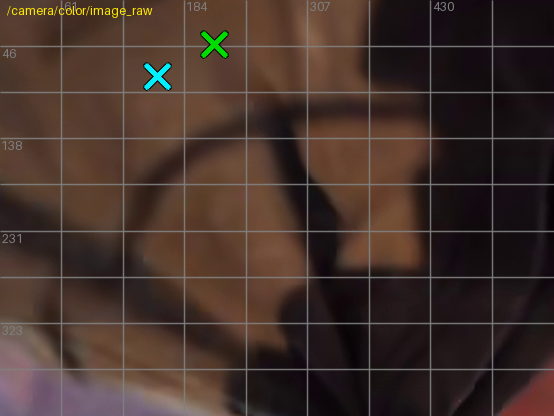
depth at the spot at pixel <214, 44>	203 mm
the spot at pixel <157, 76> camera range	213 mm
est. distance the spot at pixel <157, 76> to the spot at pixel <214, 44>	19 mm
